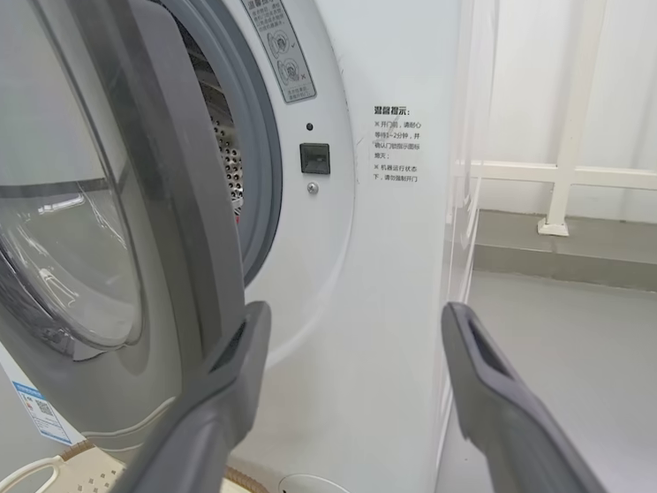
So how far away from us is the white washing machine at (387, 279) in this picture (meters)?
approx. 0.308 m
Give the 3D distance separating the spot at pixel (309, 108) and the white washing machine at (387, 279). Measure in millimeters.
approx. 130 mm
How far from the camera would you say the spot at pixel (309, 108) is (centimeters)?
approx. 29.2 cm
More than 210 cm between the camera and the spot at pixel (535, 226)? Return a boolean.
false
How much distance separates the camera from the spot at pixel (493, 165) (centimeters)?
approx. 102.0 cm
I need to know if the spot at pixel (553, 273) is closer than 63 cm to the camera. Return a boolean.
false
